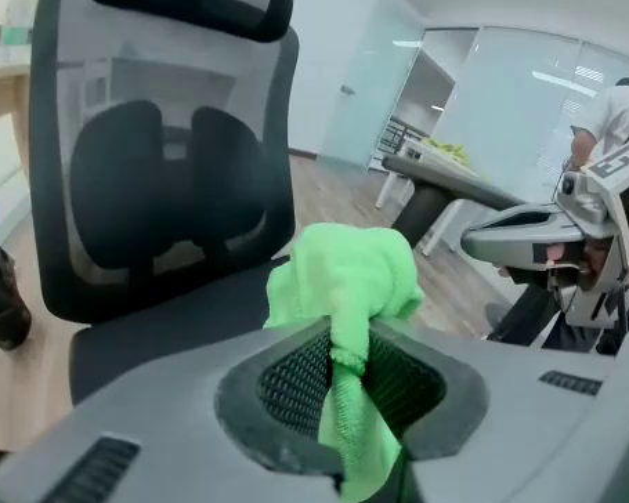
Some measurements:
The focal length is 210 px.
The distance from the camera to the backrest located at <155, 143> is 25.4 cm.
The image puts the spot at <383, 89> at a depth of 211.6 cm.
Of the spot at <297, 174> and the spot at <156, 219>, the more distant from the viewpoint is the spot at <297, 174>.
The spot at <385, 93> lies at a distance from the backrest located at <155, 143> of about 294.0 cm.
The spot at <383, 89> and the spot at <263, 230> sit about 281.2 cm from each other.
